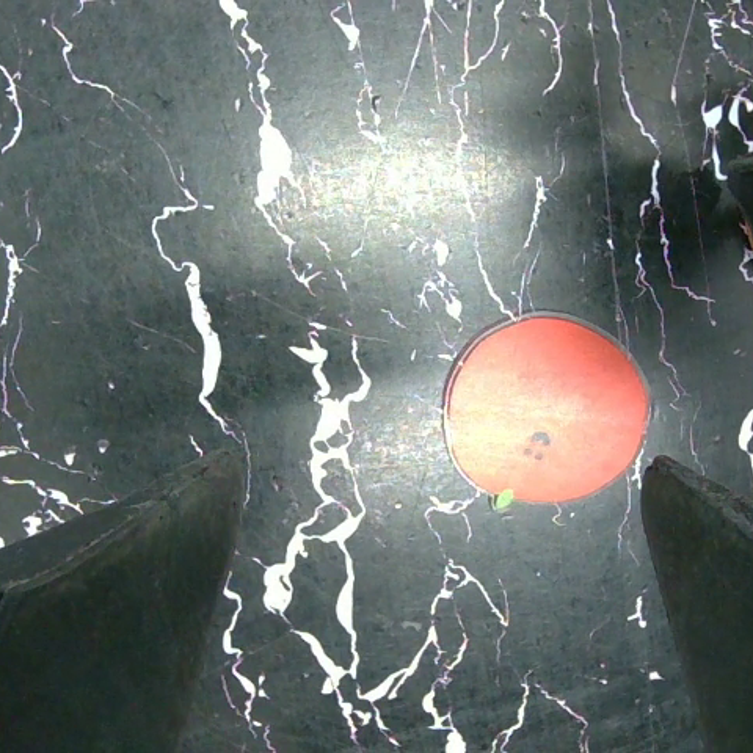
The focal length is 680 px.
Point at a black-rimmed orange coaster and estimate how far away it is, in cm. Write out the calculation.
Pixel: (543, 391)
Edge pixels: (444, 408), (648, 408)
Span in the image = 648 - 444 = 204 px
Physical span: about 8.8 cm
Depth = focal length * physical span / span in the image = 680 * 8.8 / 204 = 29.3 cm
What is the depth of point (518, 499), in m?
0.283
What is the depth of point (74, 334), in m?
0.237
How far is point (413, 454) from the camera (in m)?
0.271
